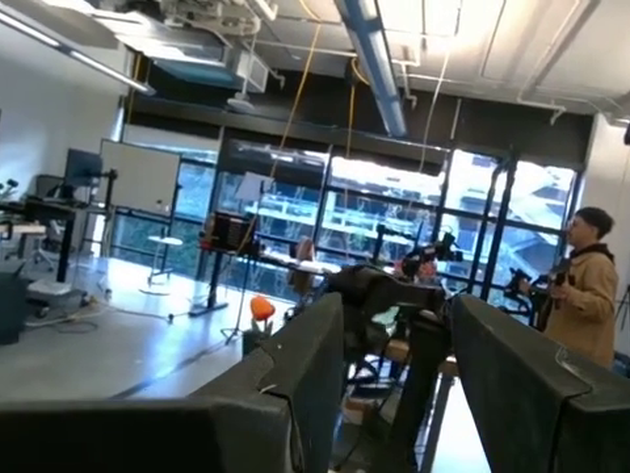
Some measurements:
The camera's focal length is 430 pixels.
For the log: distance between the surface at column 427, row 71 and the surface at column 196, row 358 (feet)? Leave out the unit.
12.6
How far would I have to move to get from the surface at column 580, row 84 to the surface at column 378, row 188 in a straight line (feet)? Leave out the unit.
8.2
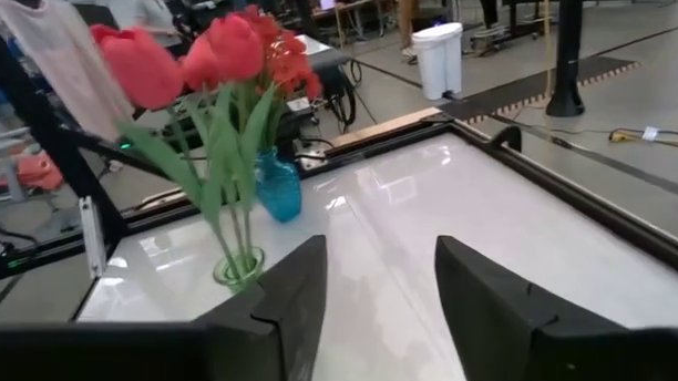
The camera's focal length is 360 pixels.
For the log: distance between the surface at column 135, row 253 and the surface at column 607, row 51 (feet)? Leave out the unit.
15.2
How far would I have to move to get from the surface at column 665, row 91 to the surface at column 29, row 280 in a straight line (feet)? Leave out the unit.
12.2
